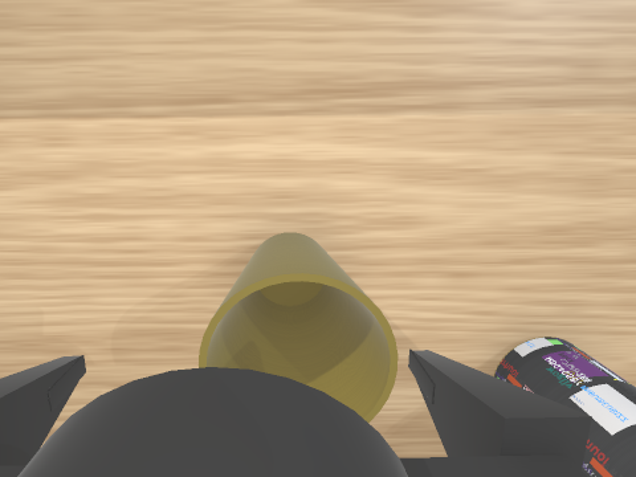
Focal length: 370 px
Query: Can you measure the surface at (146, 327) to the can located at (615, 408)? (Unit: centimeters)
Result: 27.5
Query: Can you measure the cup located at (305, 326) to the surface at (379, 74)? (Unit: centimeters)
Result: 15.6
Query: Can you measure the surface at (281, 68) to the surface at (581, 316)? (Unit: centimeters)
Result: 26.1
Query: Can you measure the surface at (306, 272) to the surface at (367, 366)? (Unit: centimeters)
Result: 5.8
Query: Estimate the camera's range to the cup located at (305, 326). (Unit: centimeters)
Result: 22.4
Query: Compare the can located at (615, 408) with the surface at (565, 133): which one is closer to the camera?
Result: can located at (615, 408)
